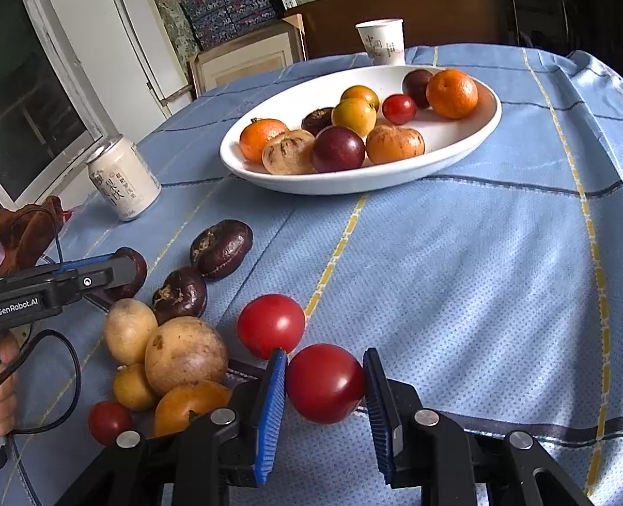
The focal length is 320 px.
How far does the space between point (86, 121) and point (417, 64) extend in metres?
1.43

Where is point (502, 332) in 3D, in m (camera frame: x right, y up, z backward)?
(0.088, -0.036, -0.125)

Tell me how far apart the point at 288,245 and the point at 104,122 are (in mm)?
1495

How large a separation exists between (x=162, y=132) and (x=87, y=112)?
1023 millimetres

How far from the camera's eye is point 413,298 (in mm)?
155

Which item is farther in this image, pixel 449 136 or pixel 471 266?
pixel 449 136

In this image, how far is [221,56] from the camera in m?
1.30

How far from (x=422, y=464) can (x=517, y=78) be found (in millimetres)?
476

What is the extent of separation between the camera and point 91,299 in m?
0.25

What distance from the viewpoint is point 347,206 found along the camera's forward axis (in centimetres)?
21.6

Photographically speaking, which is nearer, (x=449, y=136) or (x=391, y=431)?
(x=391, y=431)

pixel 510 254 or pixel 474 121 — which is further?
pixel 474 121

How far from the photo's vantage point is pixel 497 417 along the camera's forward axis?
0.10 m

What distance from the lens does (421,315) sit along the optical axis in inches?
5.78

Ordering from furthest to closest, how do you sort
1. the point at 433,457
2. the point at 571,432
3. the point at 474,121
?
the point at 474,121 > the point at 571,432 > the point at 433,457

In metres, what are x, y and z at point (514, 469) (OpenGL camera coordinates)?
(0.045, -0.047, -0.047)

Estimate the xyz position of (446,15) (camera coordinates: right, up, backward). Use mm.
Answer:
(486, 912, -870)

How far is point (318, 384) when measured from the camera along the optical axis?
0.10m

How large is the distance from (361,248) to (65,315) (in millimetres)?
301

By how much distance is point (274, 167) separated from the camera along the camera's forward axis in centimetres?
22.9

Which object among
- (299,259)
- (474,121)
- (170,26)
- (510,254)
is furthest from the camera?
(170,26)

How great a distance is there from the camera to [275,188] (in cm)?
22.0

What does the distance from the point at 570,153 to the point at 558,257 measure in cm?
12.9
